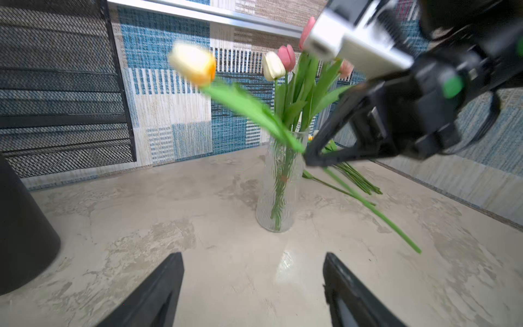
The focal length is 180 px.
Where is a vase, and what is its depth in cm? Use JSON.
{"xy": [278, 194], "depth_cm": 33.5}
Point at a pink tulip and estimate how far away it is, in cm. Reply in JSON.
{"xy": [286, 52], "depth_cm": 30.8}
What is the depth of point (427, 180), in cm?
61.7
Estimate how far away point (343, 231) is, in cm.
39.1
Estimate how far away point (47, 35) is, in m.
0.365
